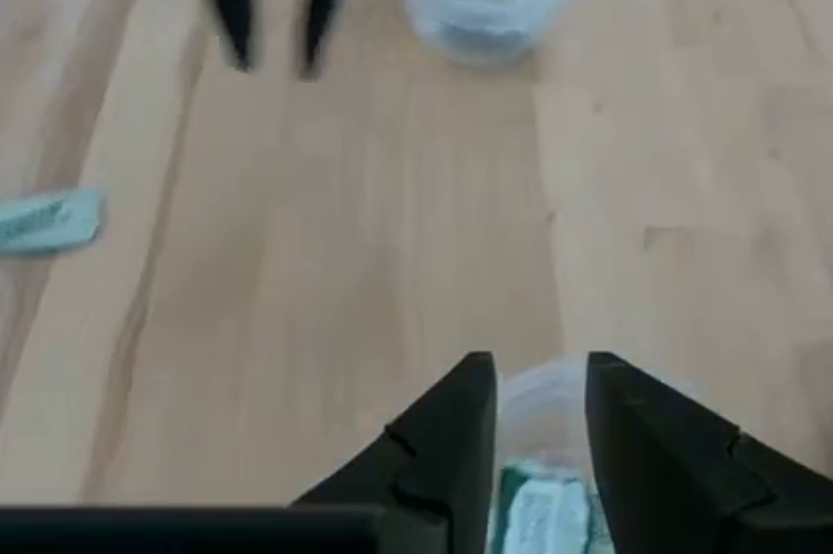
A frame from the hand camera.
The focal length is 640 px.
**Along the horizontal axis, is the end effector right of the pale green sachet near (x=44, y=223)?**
Yep

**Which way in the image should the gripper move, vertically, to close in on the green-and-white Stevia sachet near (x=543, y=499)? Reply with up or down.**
down

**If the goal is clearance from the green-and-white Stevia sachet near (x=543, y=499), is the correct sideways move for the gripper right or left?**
left

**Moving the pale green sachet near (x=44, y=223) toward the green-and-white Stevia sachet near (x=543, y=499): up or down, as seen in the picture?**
down

